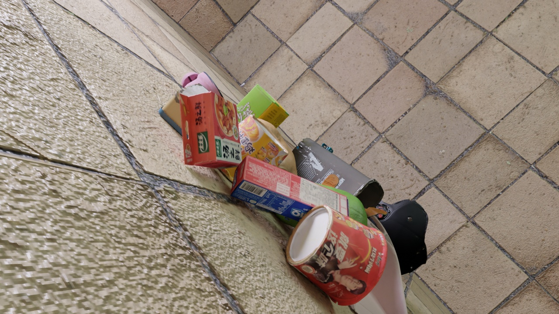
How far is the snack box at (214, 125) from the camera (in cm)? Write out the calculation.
Edges: (210, 92), (210, 167)
Physical size ≈ 12.4 cm
Size in the image = 167 - 92 = 75 px
Focal length ≈ 400 px
Depth = focal length × physical size / size in the image = 400 × 12.4 / 75 = 66.1 cm
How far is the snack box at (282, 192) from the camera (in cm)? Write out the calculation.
Edges: (235, 172), (348, 215)
Physical size ≈ 20.9 cm
Size in the image = √((348 - 235)² + (215 - 172)²) = 121 px
Depth = focal length × physical size / size in the image = 400 × 20.9 / 121 = 69.1 cm
